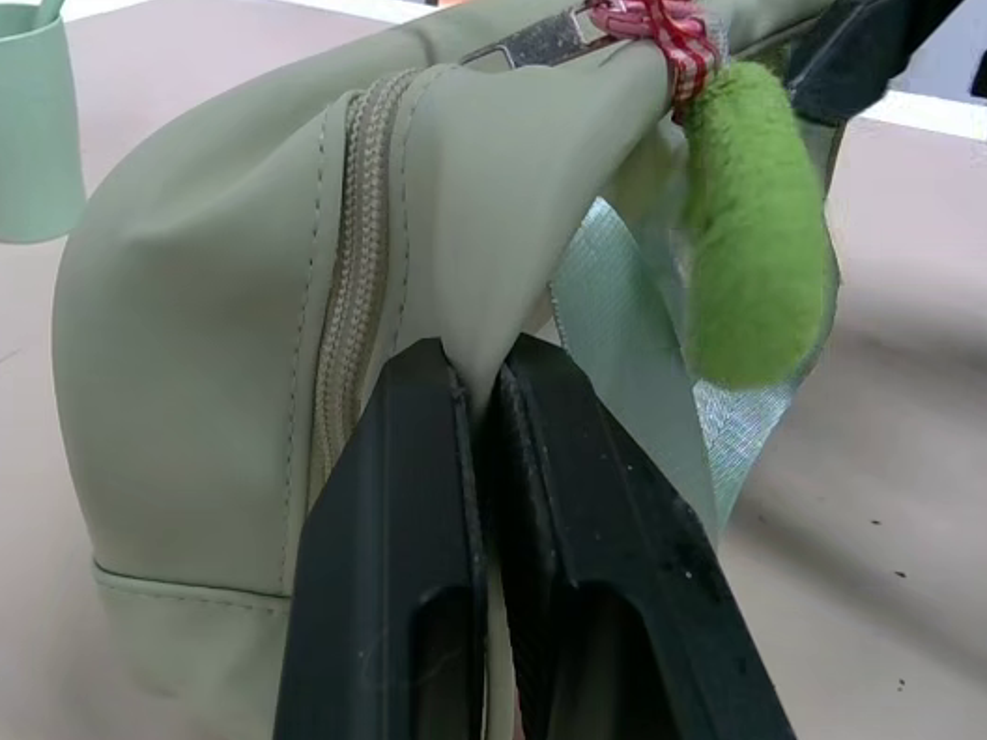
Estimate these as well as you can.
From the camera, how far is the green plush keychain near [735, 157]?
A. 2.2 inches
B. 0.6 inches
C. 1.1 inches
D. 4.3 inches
D
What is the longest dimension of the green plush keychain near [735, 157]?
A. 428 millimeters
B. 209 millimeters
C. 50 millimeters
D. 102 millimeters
C
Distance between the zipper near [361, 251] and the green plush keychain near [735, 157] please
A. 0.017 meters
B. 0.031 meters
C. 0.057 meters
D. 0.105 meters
C
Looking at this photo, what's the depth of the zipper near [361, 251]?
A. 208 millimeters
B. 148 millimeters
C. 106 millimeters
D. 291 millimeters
C
